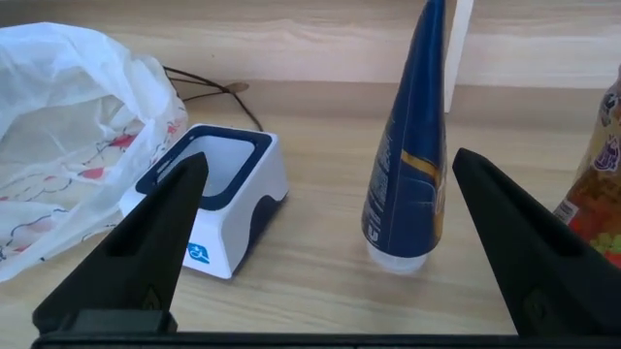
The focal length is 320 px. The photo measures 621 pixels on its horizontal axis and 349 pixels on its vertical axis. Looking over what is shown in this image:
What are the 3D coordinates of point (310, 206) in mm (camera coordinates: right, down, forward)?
(1, 31, 304)

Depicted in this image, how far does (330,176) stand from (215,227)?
151 millimetres

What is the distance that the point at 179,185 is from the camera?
9.8 cm

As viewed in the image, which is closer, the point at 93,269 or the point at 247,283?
the point at 93,269

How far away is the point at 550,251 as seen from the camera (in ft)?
0.248

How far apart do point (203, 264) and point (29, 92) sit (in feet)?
1.287

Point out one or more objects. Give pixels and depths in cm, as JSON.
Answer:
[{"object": "dark blue squeeze tube", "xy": [412, 166], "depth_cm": 16.1}]

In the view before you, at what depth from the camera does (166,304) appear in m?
0.086

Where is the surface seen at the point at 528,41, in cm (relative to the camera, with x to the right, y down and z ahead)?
(30.6, -18.6, 44.1)

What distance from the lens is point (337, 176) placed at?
33.5 cm

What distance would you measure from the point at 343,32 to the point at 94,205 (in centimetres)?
40.4

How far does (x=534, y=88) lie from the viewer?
1.506 feet

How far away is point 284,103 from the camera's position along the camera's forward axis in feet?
1.606

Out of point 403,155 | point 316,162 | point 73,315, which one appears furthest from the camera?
point 316,162

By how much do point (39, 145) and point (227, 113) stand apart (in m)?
0.251

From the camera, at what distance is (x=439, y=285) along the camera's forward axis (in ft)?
0.742

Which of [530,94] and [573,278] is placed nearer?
[573,278]

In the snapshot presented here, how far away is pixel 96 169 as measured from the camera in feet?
1.237
